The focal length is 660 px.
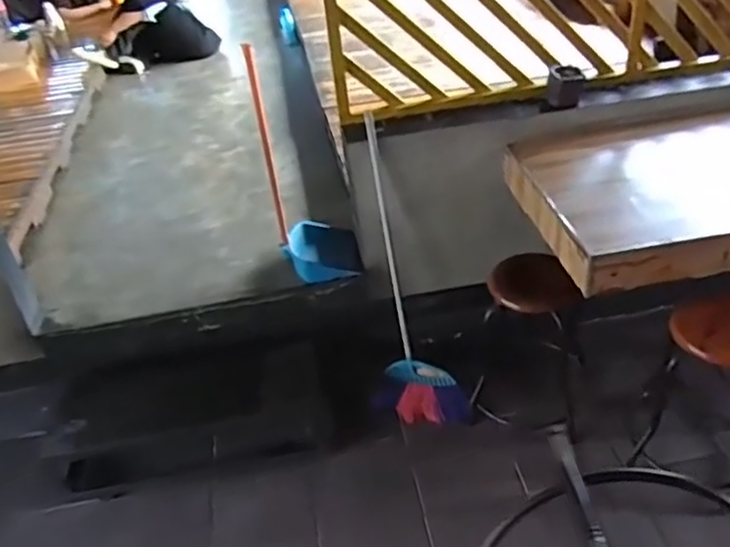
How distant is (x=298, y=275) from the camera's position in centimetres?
218.1

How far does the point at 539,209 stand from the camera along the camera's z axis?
167.8 cm

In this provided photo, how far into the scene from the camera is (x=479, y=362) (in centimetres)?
205.4

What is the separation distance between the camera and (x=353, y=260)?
2191 millimetres

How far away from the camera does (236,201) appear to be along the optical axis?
8.432 feet

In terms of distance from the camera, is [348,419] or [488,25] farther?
[348,419]

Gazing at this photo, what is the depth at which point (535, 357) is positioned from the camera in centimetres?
199.3

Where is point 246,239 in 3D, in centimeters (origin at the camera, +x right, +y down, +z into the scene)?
(-41.4, -11.3, 235.4)

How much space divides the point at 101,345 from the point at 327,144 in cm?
133.5

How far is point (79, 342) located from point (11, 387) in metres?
0.420

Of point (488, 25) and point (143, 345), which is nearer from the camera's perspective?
point (488, 25)

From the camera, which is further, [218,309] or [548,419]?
[218,309]

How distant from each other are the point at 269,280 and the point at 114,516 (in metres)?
0.842

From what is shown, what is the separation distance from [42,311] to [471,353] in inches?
53.91

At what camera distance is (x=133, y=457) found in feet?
6.569

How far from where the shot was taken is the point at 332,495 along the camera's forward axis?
194.6 centimetres

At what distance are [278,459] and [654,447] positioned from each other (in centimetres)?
112.1

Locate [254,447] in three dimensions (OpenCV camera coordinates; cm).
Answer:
(-34.6, 55.4, 207.9)

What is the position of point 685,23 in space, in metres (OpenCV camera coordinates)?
(1.030, -0.797, 2.086)

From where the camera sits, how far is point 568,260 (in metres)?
1.558

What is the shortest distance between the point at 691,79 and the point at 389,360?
4.213 feet
